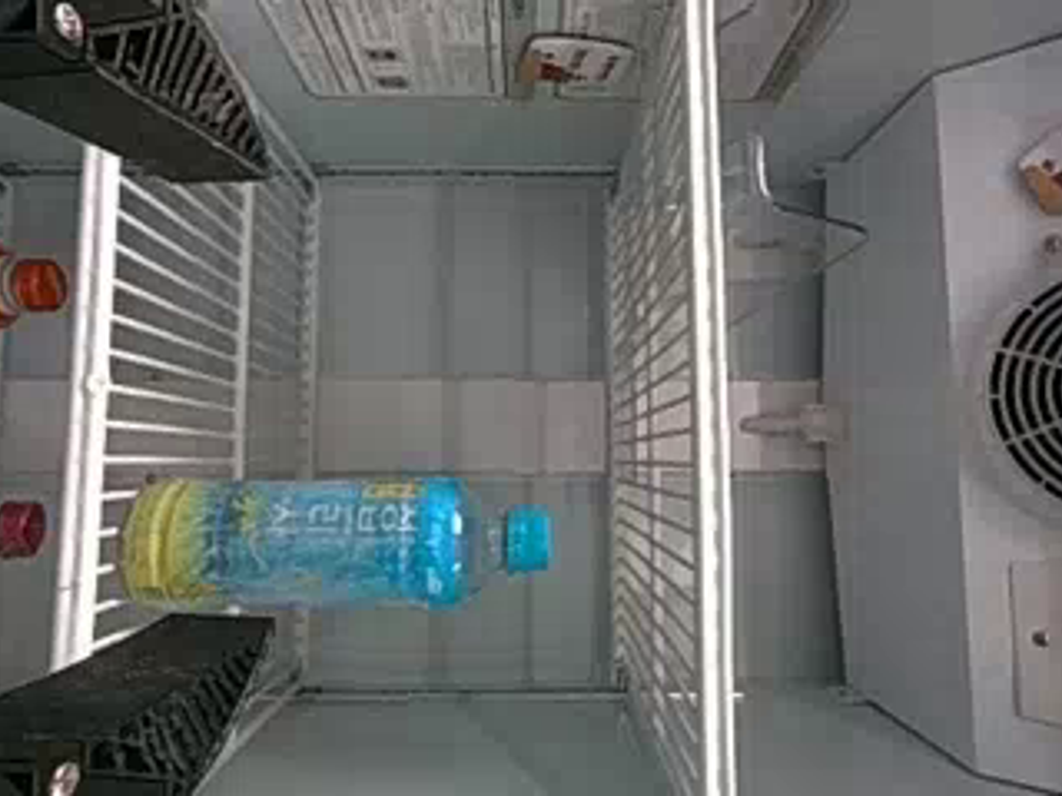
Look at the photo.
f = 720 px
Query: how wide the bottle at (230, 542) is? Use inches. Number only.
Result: 2.4
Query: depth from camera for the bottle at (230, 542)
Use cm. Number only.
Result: 34.6
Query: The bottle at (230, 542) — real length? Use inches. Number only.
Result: 8.1
